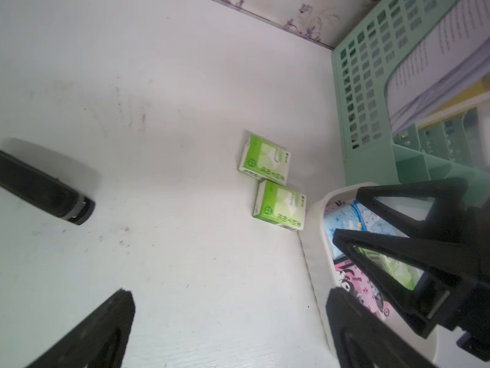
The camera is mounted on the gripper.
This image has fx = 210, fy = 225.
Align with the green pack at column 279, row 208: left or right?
right
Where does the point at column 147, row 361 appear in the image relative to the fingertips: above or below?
below
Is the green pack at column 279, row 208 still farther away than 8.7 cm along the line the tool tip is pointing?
yes
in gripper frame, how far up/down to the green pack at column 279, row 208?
8.0 cm down
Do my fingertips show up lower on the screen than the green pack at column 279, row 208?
yes
